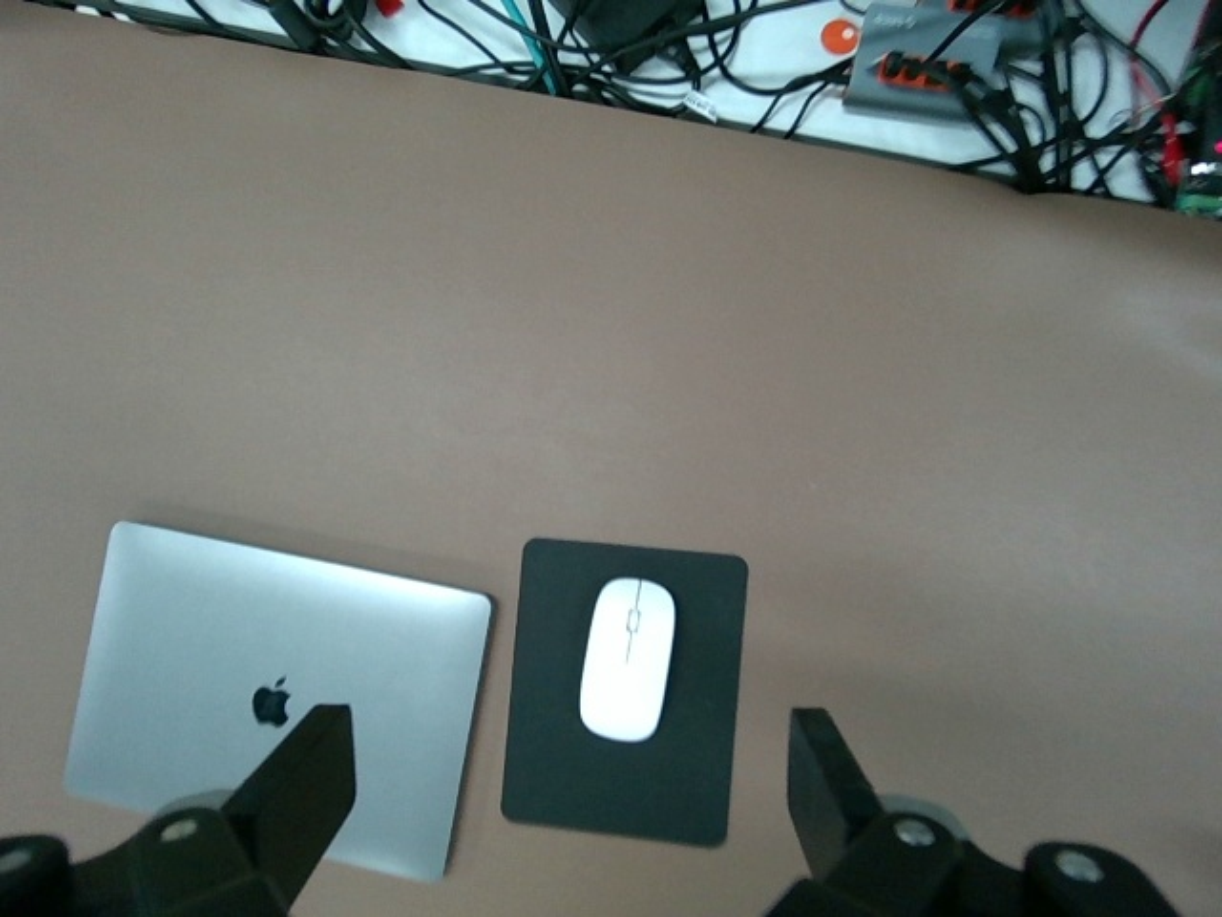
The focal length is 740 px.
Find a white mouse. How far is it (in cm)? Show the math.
Position in the image: (631, 644)
Edges: (614, 740), (641, 580)
Size in pixels = √((641 - 614)² + (740 - 580)²) = 162 px
Real size ≈ 11.5 cm
Distance = focal length × real size / size in pixels = 740 × 11.5 / 162 = 52.5 cm
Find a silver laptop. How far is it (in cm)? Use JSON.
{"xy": [222, 639], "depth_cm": 55.6}
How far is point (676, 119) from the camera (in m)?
0.567
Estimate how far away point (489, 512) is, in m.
0.554
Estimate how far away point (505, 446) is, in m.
0.555
